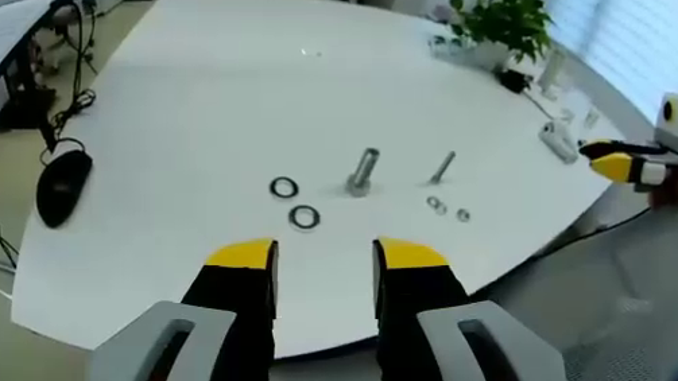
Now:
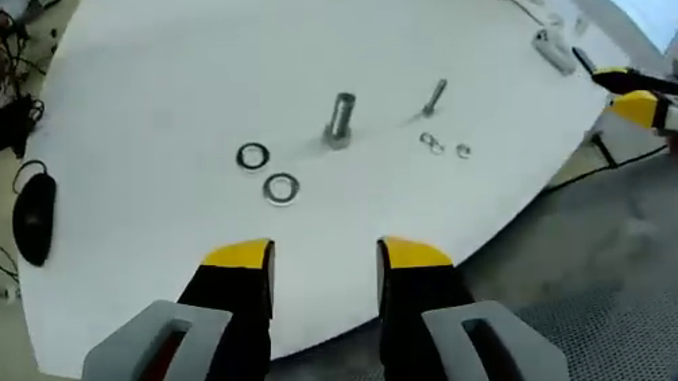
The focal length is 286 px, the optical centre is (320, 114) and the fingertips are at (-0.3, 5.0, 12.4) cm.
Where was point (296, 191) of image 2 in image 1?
[317, 222]
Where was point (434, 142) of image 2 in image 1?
[439, 204]
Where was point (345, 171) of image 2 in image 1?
[361, 215]
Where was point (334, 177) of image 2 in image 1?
[352, 217]
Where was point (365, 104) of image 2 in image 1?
[385, 164]
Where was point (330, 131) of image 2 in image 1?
[353, 180]
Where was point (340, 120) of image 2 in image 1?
[364, 170]
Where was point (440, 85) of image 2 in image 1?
[448, 156]
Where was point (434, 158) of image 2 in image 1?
[437, 217]
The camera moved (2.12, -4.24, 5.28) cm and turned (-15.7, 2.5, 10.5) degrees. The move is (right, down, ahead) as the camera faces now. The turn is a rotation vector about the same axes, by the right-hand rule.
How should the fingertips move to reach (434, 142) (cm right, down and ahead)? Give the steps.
Match in image 1: (439, 204)
Lens distortion: too large to triangulate
Estimated depth ≈ 33.7 cm
Right of the camera ≈ 14.3 cm
Down from the camera ≈ 3.5 cm
From the fingertips = (right, down, depth) − fingertips = (14.3, 3.5, 33.7) − (-0.3, 5.0, 12.4) = (14.6, -1.5, 21.3) cm
Is that point where the fingertips would close? no
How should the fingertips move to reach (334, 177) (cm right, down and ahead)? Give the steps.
Match in image 1: (352, 217)
Lens distortion: too large to triangulate
Estimated depth ≈ 29.4 cm
Right of the camera = (x − centre x) × depth / focal length = (334 − 320) × 29.4 / 286 = 1.4 cm
Down from the camera = (y − centre y) × depth / focal length = (177 − 114) × 29.4 / 286 = 6.5 cm
From the fingertips = (right, down, depth) − fingertips = (1.4, 6.5, 29.4) − (-0.3, 5.0, 12.4) = (1.7, 1.5, 17.0) cm
Is that point where the fingertips would close? no
